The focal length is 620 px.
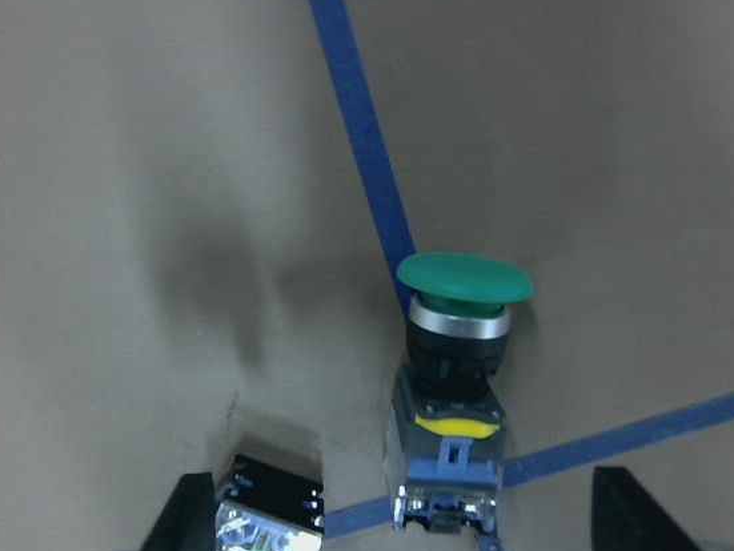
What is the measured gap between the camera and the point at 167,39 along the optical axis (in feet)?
0.59

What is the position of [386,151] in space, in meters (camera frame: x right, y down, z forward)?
(0.006, -0.039, 0.192)

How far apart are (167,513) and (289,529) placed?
0.230ft

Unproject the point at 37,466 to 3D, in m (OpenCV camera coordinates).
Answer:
(-0.112, 0.065, 0.207)

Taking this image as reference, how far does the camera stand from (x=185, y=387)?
0.20 meters

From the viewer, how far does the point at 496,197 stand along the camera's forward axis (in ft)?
0.65

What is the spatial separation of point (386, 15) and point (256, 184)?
0.06 meters

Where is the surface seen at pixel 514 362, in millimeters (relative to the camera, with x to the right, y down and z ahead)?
(50, 29, 211)

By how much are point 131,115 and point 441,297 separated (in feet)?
0.35

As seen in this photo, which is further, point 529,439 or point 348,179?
point 529,439

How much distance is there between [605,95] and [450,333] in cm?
9.0

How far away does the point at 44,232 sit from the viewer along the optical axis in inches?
7.50

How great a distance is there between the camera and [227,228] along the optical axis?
0.637ft

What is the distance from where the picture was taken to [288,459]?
0.701ft

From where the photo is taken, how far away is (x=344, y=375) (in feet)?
0.68

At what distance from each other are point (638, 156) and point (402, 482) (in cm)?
12.5

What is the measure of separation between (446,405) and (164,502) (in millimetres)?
108

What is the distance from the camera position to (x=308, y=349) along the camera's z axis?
20.5 centimetres

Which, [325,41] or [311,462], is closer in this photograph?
[325,41]

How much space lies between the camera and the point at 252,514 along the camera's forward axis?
18.6 centimetres
